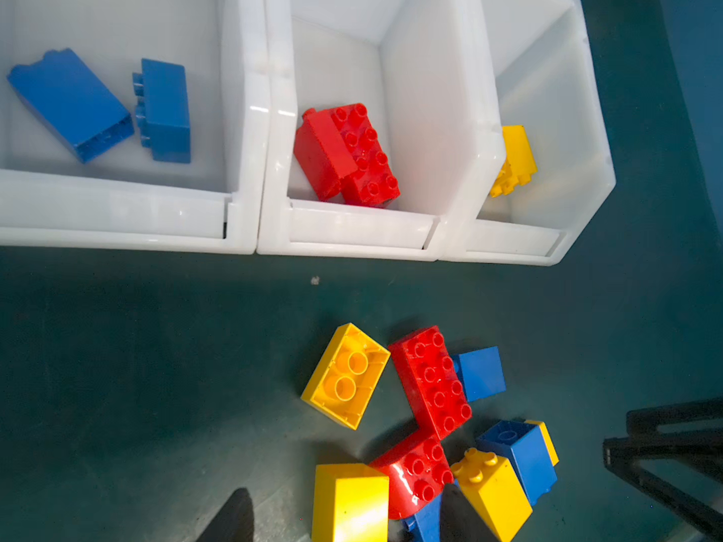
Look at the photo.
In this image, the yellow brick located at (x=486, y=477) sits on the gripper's right.
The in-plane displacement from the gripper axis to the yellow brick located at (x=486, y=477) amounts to 9.0 centimeters to the right and 10.4 centimeters down.
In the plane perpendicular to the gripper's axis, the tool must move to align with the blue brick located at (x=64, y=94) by 13.2 centimeters to the left and 9.6 centimeters up.
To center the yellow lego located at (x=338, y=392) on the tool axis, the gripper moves 0.2 centimeters to the left and 4.4 centimeters down.
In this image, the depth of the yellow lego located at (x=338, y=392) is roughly 19.1 centimeters.
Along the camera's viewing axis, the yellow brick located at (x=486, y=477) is 21.3 centimeters out.
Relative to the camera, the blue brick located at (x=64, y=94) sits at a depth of 16.1 centimeters.
